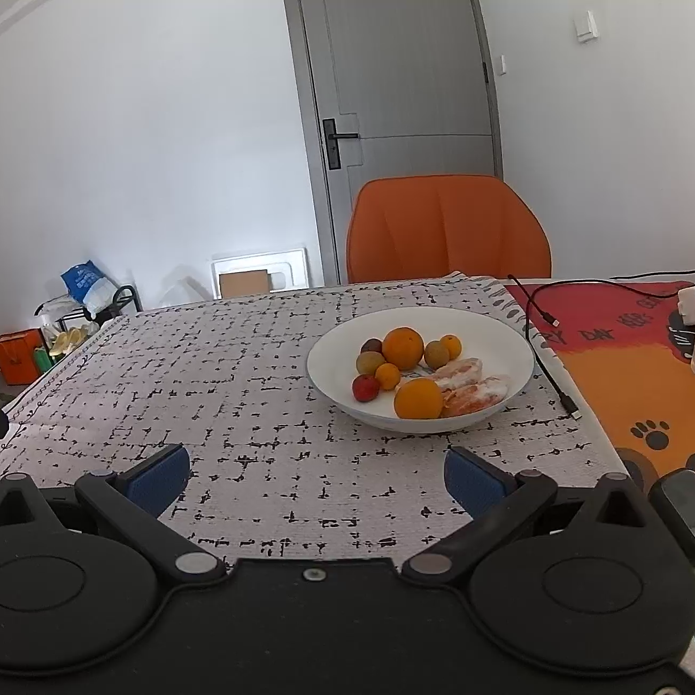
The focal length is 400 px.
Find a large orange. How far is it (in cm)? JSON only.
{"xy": [417, 399], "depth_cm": 29.1}
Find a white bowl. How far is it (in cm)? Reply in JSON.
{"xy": [495, 342], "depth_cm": 36.7}
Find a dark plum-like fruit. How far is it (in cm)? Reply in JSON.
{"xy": [371, 346], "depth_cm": 39.4}
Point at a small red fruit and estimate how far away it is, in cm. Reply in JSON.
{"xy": [365, 387], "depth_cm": 34.3}
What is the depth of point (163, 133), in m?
1.600
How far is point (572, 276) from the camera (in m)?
1.116
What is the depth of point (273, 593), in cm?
5.0
